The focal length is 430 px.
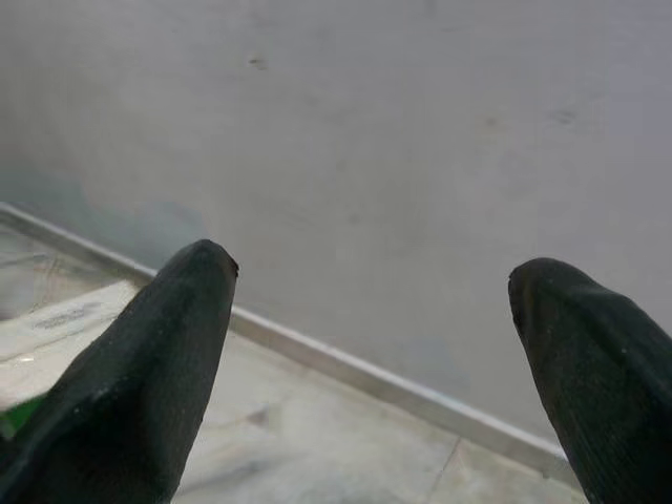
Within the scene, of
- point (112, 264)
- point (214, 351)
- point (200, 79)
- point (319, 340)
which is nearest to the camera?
point (214, 351)

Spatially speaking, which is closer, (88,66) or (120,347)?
(120,347)

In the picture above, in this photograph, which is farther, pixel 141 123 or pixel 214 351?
pixel 141 123

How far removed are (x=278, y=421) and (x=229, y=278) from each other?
0.867 meters

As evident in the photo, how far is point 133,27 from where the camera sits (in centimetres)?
74.5

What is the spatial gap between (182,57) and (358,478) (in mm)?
841

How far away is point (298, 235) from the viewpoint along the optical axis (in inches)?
30.81

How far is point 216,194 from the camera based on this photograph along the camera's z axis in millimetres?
810

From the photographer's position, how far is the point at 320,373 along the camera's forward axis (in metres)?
0.966

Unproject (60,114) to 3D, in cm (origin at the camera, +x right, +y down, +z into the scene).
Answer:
(-56.8, -27.0, 86.4)

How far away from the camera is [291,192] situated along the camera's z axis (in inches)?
29.58

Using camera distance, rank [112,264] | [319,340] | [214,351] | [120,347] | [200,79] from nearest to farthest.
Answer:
[120,347] < [214,351] < [200,79] < [319,340] < [112,264]

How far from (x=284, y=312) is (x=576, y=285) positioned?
2.835 ft

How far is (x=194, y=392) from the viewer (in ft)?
0.248

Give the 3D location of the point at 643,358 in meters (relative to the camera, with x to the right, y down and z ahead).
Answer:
(0.045, 0.016, 0.062)

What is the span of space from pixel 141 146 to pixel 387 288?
0.549 metres

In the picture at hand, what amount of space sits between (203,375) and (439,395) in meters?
0.857

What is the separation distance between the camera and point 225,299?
0.301ft

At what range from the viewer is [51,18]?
0.777m

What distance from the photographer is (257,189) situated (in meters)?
0.773

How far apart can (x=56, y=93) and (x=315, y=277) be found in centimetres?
63.5

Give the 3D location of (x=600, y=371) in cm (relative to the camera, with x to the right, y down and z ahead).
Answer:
(4.2, 2.0, 6.8)
